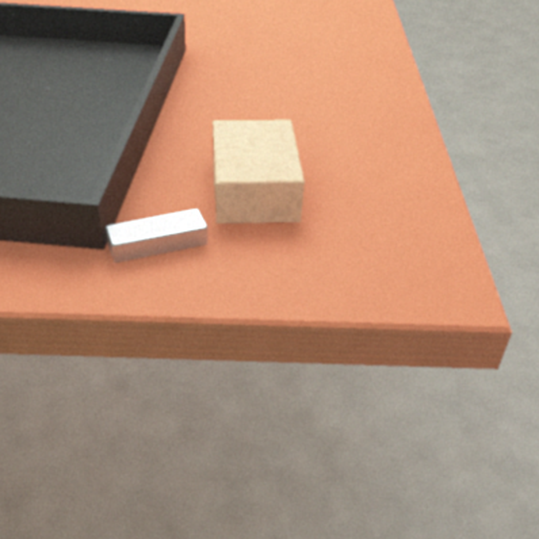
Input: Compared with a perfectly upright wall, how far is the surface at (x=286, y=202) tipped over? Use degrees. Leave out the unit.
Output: 0
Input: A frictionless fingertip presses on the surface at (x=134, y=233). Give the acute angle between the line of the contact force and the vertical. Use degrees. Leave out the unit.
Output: 2
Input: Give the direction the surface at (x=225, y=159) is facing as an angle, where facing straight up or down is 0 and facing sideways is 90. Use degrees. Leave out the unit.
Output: 0
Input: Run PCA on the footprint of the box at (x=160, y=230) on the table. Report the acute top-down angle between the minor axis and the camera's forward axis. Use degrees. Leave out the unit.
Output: 21
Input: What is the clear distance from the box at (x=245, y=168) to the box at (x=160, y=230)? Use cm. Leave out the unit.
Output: 1.0
